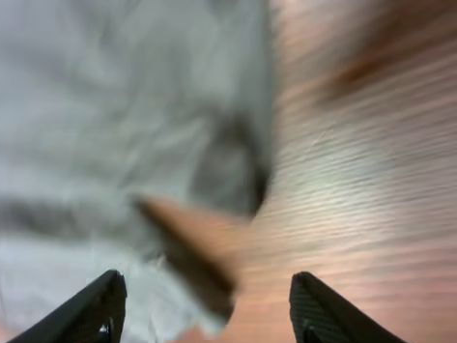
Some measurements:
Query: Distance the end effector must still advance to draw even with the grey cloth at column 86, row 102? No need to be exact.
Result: The gripper's remaining advance to be level with the grey cloth at column 86, row 102 is 9 centimetres.
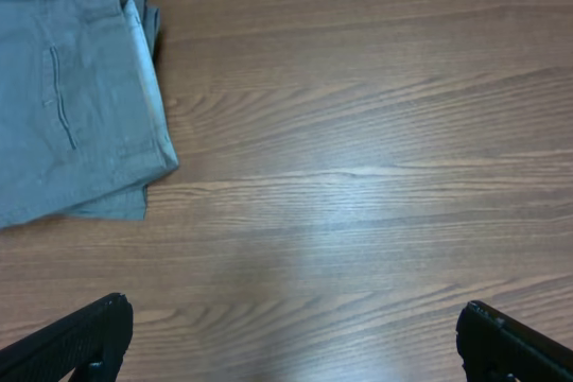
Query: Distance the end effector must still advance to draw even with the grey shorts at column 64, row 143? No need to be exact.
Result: The gripper's remaining advance to be level with the grey shorts at column 64, row 143 is 31 centimetres.
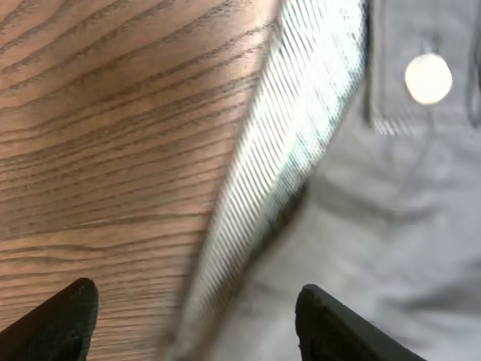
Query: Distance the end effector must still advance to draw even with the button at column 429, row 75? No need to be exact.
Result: The gripper's remaining advance to be level with the button at column 429, row 75 is 7 centimetres.
